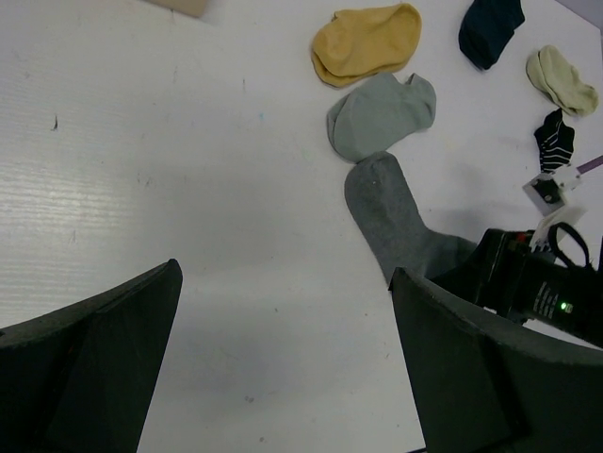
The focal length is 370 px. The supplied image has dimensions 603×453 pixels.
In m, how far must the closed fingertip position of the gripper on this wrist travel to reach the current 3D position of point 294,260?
0.222

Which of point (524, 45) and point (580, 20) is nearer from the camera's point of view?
point (524, 45)

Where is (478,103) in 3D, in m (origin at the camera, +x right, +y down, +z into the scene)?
(0.256, -0.180, 0.525)

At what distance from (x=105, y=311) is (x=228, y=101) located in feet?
0.965

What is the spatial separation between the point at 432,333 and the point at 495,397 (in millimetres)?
33

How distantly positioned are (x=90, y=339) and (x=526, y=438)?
0.307 ft

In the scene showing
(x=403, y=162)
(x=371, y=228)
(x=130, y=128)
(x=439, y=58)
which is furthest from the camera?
(x=439, y=58)

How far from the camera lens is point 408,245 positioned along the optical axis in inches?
17.28

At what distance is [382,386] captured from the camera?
0.410 meters

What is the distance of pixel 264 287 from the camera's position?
354mm

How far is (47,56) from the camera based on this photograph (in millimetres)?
284

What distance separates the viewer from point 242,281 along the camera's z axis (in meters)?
0.344

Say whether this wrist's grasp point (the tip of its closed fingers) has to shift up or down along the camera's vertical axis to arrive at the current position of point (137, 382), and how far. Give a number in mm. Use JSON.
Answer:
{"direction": "down", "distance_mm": 29}

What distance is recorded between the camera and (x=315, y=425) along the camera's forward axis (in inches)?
14.48

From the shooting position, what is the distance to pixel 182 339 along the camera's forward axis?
31.6cm

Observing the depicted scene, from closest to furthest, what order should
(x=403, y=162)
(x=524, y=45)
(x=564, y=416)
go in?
(x=564, y=416)
(x=403, y=162)
(x=524, y=45)

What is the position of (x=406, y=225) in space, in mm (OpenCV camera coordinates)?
(127, -5, 439)

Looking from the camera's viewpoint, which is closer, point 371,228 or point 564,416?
point 564,416

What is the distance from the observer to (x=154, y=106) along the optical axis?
0.318 meters

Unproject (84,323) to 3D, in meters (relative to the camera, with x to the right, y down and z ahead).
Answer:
(-0.051, 0.022, 0.086)

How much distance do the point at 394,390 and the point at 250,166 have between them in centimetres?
29.5

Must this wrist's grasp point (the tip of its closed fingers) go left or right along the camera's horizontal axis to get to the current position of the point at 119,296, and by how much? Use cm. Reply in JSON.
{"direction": "left", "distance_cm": 4.5}

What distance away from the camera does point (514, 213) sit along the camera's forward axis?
54.6cm

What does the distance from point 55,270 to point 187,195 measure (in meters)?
0.116

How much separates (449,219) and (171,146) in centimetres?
35.1

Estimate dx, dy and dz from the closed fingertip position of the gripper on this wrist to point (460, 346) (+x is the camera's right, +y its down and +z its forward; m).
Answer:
(0.044, 0.010, -0.062)
